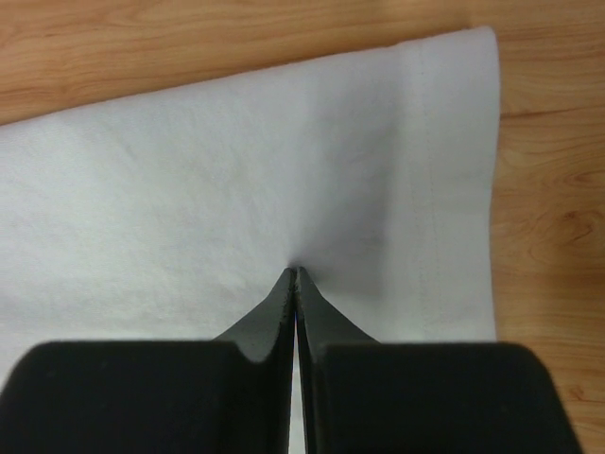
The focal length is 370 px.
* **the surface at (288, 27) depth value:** 0.12 metres
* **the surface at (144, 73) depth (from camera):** 0.13 metres
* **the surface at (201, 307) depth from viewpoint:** 0.16 metres
